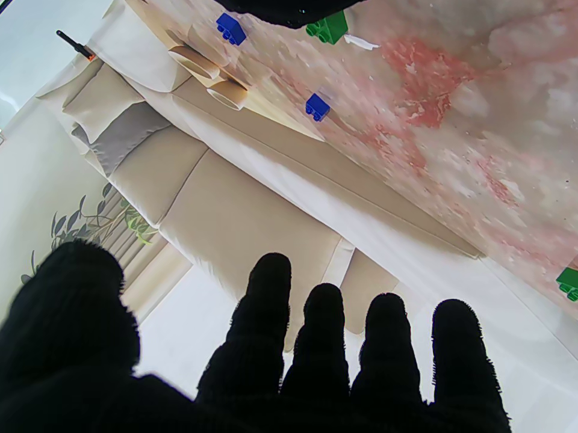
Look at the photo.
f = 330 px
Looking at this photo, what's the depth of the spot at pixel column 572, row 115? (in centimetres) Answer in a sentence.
The distance from the camera to the spot at pixel column 572, row 115 is 18.7 centimeters.
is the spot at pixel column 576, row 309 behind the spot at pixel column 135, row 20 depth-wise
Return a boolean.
false
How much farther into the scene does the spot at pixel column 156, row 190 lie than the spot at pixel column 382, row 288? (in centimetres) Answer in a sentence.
The range offset of the spot at pixel column 156, row 190 beyond the spot at pixel column 382, row 288 is 17.7 centimeters.
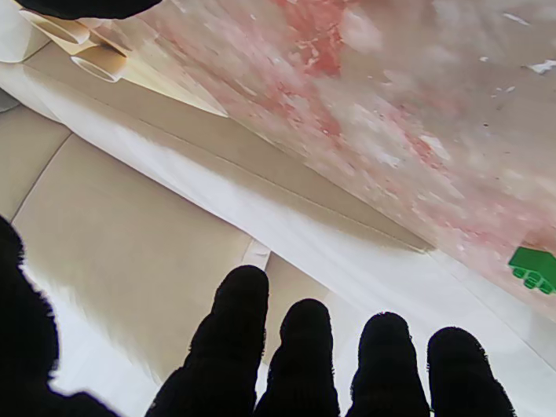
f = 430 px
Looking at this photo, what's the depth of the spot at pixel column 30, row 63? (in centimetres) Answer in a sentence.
The distance from the camera to the spot at pixel column 30, row 63 is 77.1 centimeters.
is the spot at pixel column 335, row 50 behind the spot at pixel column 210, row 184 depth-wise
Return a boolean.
false
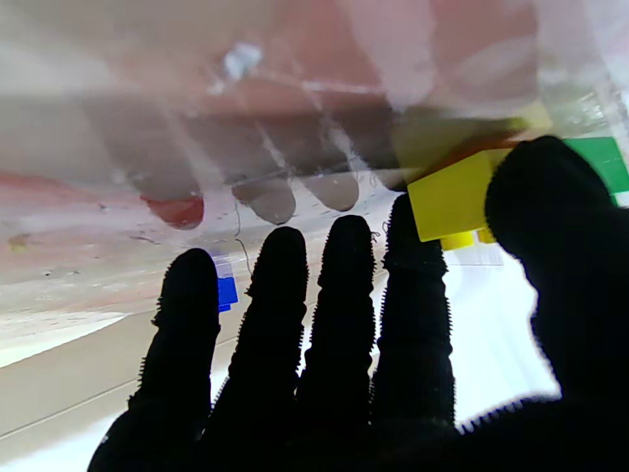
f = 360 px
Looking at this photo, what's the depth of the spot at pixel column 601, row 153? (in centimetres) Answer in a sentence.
The distance from the camera to the spot at pixel column 601, row 153 is 10.4 centimeters.
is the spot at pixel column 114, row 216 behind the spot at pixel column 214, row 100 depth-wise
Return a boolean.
true
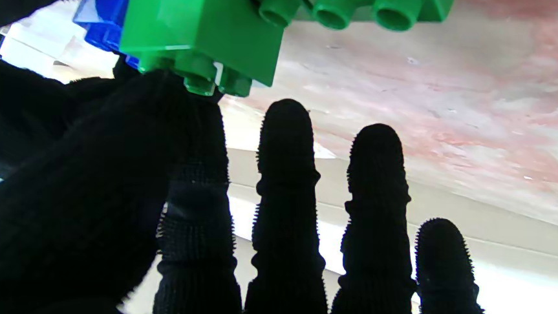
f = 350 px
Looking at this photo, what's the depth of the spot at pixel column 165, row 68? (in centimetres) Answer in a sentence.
The distance from the camera to the spot at pixel column 165, row 68 is 9.5 centimeters.
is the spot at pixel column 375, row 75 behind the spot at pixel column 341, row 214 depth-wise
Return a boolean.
false
